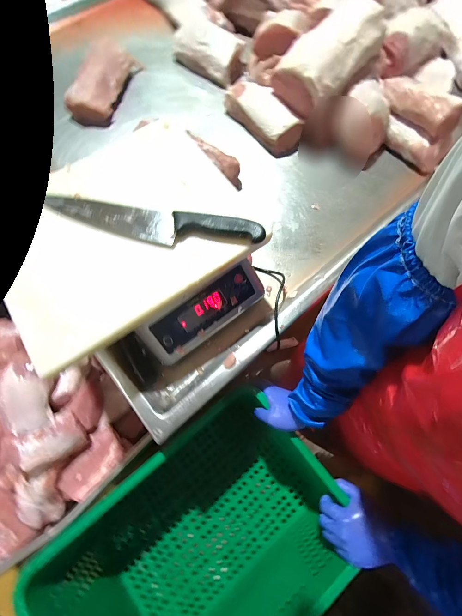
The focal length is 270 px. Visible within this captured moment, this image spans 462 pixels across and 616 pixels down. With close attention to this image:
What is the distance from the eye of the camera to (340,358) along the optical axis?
354 mm

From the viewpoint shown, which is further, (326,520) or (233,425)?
(233,425)

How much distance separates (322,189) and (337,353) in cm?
41.5

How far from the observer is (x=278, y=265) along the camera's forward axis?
55.5 centimetres

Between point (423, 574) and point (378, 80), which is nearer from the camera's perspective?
point (423, 574)

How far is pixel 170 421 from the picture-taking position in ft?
1.41

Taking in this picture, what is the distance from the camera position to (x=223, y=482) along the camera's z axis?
0.70 m

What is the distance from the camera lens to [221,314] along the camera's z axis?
0.47 meters

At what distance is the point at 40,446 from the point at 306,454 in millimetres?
552

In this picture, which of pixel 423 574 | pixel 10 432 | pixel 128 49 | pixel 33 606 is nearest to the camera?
pixel 423 574

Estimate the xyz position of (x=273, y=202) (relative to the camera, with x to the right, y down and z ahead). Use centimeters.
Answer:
(9.5, -23.6, 60.2)

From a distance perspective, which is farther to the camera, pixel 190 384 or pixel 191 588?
pixel 191 588

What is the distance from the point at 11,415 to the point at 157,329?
427 millimetres

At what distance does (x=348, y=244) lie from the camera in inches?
21.91

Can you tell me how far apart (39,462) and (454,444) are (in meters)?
0.71

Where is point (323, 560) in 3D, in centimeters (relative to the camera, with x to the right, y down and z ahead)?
(16.9, 46.3, 49.5)

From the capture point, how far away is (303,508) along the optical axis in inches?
26.80

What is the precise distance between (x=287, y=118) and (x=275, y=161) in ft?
0.28

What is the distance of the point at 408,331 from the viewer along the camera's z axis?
0.837 feet

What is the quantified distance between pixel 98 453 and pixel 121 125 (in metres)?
0.80

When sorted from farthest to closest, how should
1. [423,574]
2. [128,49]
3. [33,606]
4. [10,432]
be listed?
1. [128,49]
2. [10,432]
3. [33,606]
4. [423,574]

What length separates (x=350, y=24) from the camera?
514mm

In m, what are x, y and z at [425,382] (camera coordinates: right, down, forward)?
(0.158, 0.060, 0.219)
